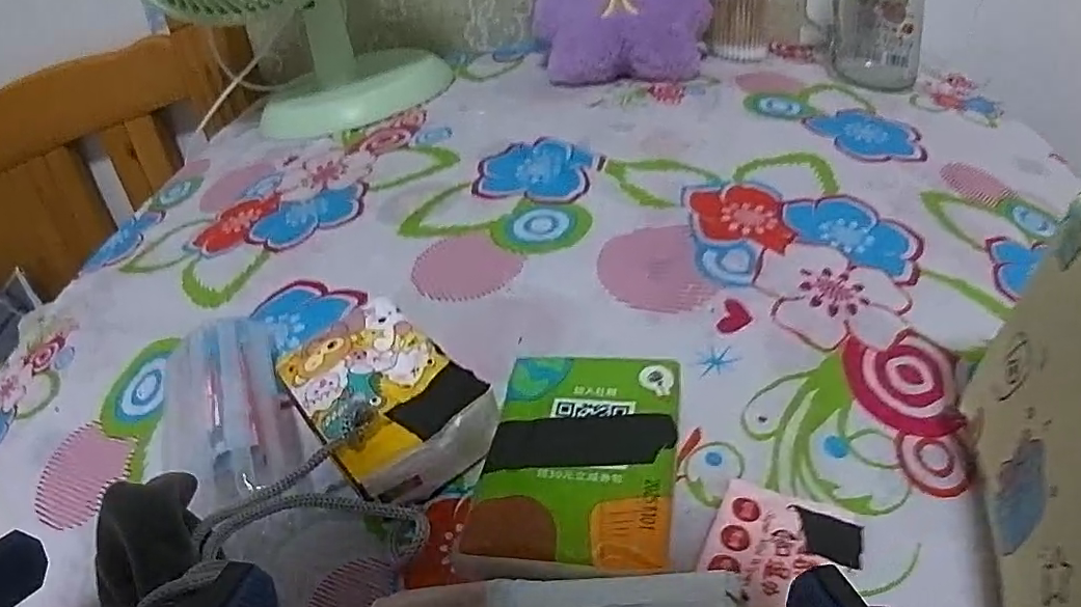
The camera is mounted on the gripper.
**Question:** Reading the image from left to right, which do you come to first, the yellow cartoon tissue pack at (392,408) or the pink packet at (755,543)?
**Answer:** the yellow cartoon tissue pack

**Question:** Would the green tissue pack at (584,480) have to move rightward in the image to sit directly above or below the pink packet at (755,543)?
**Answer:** yes

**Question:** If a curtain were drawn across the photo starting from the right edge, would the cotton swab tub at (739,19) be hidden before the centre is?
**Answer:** yes

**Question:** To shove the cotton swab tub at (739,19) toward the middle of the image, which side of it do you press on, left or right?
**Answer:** right

